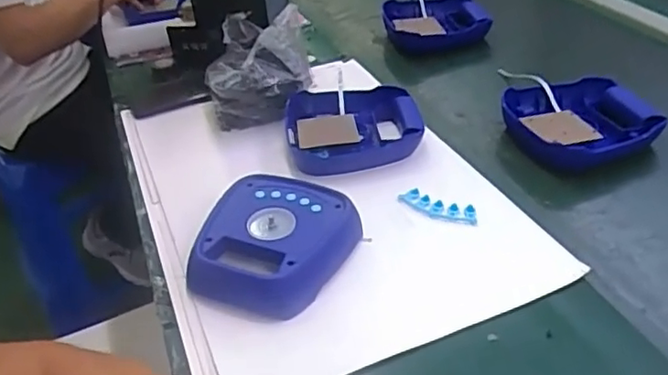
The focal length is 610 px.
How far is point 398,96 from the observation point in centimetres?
85.2

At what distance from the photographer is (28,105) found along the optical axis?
1.145 meters

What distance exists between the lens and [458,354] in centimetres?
55.1

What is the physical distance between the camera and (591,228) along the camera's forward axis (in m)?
0.760

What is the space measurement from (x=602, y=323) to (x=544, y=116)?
0.339 meters

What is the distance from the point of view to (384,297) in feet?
2.076

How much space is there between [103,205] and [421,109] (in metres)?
0.765

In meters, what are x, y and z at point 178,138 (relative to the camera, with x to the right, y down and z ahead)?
(-0.239, -0.075, 0.929)

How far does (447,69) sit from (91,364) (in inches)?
31.19

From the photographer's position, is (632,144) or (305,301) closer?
(305,301)

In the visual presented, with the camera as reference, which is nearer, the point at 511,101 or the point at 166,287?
the point at 166,287

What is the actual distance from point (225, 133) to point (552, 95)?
0.465 m

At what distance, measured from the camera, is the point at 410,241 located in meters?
0.679

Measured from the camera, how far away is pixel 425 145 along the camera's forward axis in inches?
30.60

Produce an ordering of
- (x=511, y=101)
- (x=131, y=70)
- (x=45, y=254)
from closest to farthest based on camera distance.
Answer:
(x=511, y=101) → (x=131, y=70) → (x=45, y=254)

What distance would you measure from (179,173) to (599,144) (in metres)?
0.606

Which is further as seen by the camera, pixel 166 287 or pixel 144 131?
pixel 144 131

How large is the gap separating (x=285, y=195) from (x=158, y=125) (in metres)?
0.346

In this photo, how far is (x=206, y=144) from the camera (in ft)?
3.000

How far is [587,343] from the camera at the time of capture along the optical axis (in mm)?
563

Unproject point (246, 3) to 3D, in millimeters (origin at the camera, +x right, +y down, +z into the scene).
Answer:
(-141, -297, 972)

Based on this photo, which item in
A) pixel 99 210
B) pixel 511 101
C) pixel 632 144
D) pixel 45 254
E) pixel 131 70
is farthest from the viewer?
pixel 45 254

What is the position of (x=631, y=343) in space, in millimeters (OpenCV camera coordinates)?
(269, 141, 561)
